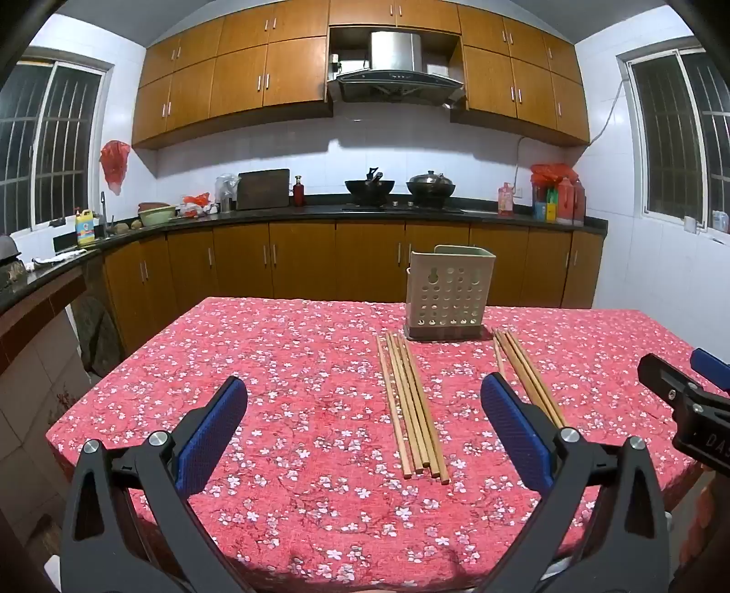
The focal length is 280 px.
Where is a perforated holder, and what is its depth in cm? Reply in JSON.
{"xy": [450, 281], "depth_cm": 41.6}
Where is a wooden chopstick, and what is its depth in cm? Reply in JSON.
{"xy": [383, 365], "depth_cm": 37.5}
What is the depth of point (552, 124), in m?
1.431
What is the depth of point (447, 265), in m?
0.404
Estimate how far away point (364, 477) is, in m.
0.209
